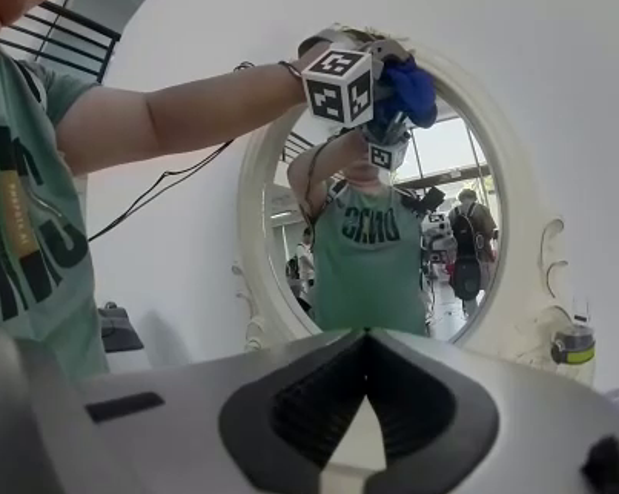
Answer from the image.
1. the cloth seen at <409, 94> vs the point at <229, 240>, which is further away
It would be the point at <229, 240>.
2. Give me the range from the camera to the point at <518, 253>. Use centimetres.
Somewhere near 23.9 centimetres.
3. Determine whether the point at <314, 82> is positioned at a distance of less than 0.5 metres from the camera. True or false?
true
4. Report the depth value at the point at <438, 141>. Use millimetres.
329 millimetres or so.
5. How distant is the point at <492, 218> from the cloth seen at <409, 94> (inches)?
9.5 inches
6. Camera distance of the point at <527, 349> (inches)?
Roughly 9.5 inches from the viewpoint.
